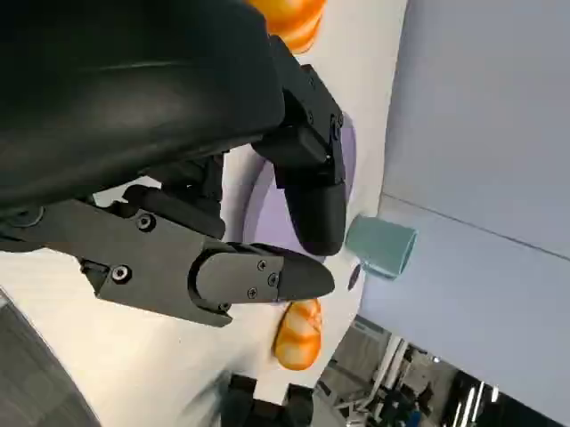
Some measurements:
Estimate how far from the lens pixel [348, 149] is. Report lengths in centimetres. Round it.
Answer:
It's roughly 37 centimetres from the lens.
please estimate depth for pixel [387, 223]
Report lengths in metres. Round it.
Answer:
It's roughly 0.55 metres from the lens.
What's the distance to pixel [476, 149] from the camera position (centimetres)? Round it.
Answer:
That's 51 centimetres.
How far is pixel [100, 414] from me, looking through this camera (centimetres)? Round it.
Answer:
It's about 23 centimetres away.
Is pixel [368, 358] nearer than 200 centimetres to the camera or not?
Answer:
No.
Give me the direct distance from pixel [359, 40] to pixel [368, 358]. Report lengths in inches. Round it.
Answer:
Roughly 119 inches in a straight line.
